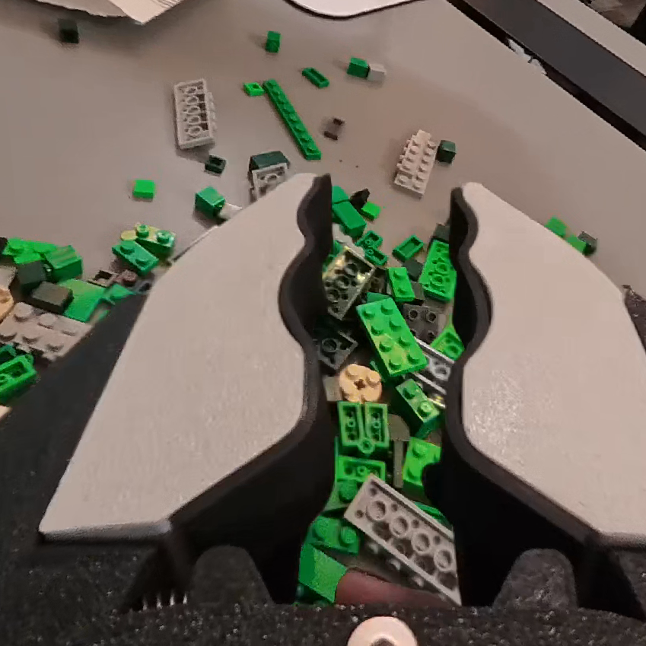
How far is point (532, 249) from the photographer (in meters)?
0.100

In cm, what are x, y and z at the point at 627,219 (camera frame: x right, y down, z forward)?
(18.0, -6.2, 33.8)

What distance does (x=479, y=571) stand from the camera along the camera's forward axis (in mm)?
194

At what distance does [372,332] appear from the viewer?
234 millimetres

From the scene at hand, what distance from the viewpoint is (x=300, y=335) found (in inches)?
3.66

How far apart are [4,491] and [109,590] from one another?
0.018m

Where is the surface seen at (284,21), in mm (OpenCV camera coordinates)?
(-24, -200, 382)

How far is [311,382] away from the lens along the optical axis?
81 mm

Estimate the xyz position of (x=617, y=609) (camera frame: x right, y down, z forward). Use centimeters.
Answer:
(3.0, 2.8, 6.3)

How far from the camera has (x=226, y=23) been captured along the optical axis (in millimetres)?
363

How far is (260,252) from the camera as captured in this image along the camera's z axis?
0.103 m

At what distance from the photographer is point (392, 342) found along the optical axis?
0.231 meters

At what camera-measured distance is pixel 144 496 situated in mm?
71
